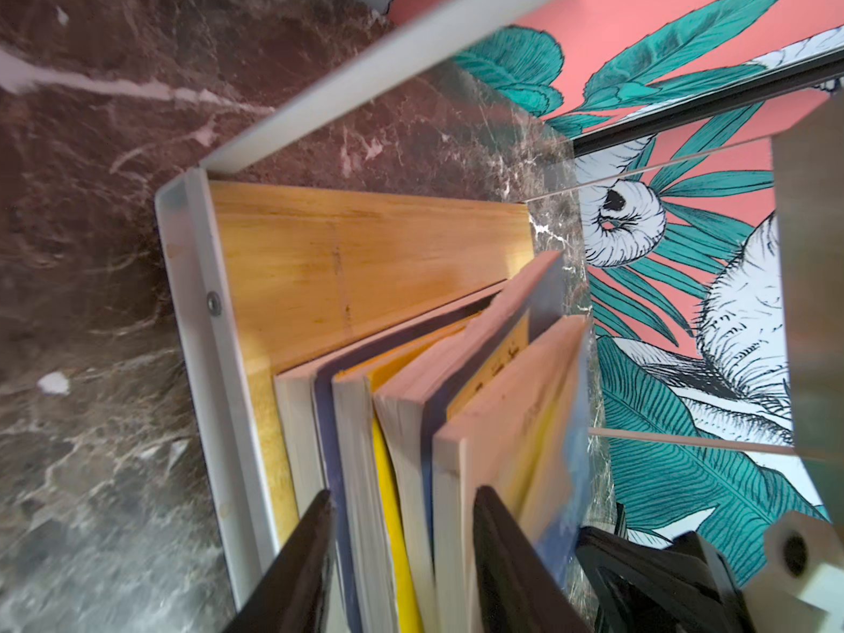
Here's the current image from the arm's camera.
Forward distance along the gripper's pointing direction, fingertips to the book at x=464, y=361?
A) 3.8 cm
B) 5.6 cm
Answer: A
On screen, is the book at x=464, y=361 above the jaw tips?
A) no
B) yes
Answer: B
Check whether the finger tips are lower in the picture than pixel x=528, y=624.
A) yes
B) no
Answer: B
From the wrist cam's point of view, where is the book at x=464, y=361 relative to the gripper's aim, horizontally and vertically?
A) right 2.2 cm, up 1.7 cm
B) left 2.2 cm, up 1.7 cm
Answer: A
